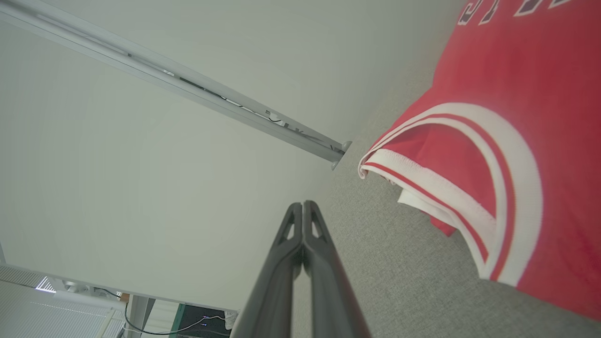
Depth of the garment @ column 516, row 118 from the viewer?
116 mm.

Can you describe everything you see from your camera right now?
A red sleeveless jersey with white trim and partly visible white lettering lies on a grey textured surface to the right. Gripper fingers point into the view from the bottom, with their tips together. Large pale panels with a slot-like strip between them fill the left, and there are some cables and a bit of dark green in the lower-left corner.

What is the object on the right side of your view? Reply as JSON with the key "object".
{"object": "red sleeveless jersey with white trim"}

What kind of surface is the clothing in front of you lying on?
It is lying on a grey, textured surface that looks like fabric or carpet.

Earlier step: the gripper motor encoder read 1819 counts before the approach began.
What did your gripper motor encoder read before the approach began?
It read 1819 counts.

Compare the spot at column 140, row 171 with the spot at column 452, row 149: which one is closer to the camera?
The spot at column 452, row 149.

